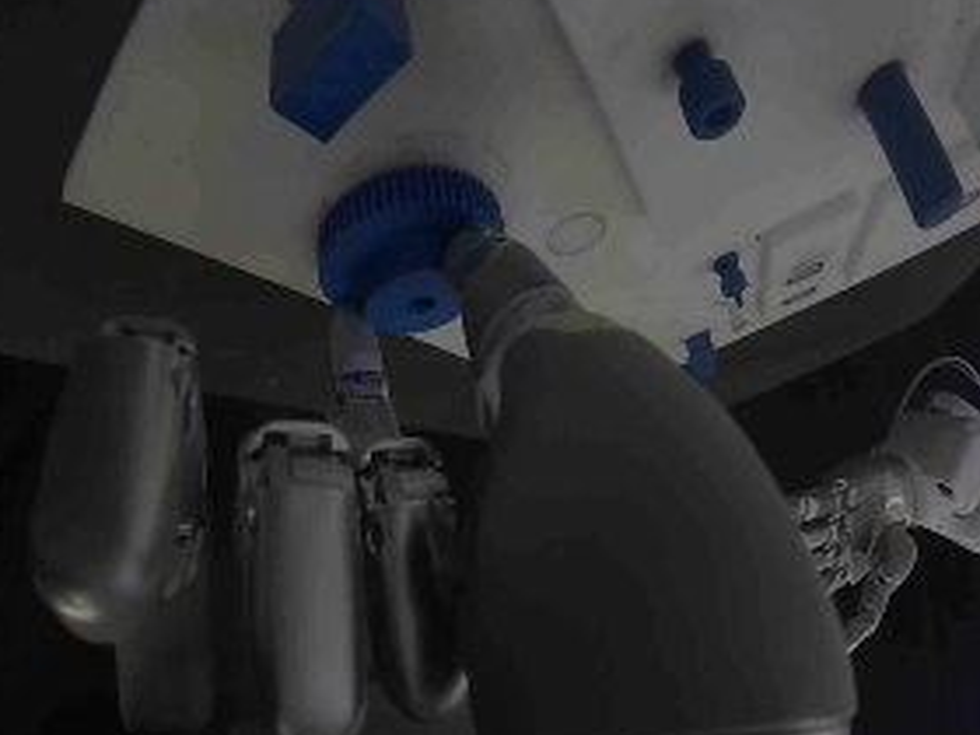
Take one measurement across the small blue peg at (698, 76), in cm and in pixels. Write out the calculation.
Real size ~ 1.7 cm
Endpoints: (684, 47), (726, 132)
Apparent size = sqrt((726 - 684)**2 + (132 - 47)**2) = 95 px
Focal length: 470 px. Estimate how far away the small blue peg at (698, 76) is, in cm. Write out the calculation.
Distance = focal length * real size / apparent size = 470 * 1.7 / 95 = 8.4 cm
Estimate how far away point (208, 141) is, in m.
0.096
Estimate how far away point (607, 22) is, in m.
0.078
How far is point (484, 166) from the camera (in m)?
0.127
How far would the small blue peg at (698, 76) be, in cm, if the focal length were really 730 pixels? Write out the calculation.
Distance = focal length * real size / apparent size = 730 * 1.7 / 95 = 13.1 cm
